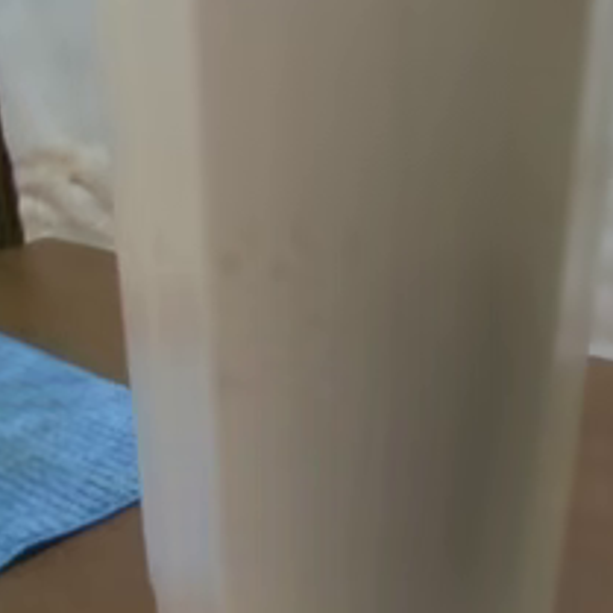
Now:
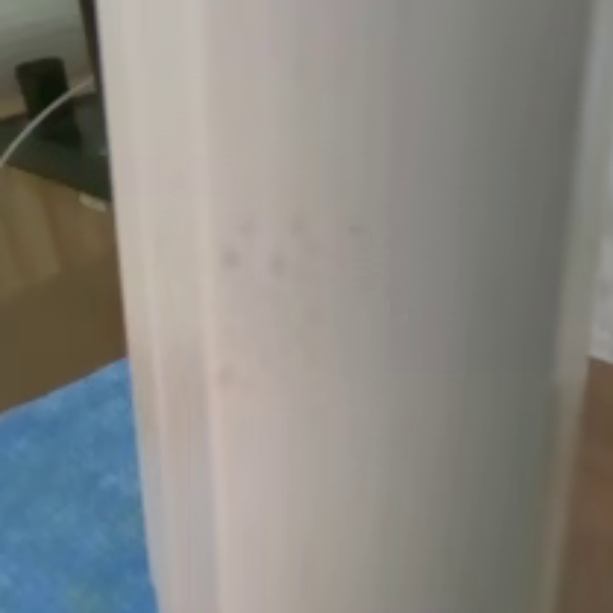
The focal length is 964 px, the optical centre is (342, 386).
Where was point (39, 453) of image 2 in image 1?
out of view
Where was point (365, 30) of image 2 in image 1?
out of view
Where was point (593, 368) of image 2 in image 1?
hidden
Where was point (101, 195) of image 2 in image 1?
out of view
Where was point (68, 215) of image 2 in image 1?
out of view
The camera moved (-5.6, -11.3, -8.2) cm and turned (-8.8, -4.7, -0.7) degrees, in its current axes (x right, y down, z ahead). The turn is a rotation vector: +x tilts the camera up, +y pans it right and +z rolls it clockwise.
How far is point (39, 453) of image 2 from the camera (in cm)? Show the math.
Match in image 1: out of view, so can't triangulate
Depth by eye ≈ 67.5 cm
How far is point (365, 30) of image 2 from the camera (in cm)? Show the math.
Match in image 1: out of view, so can't triangulate
Depth by eye ≈ 4.8 cm
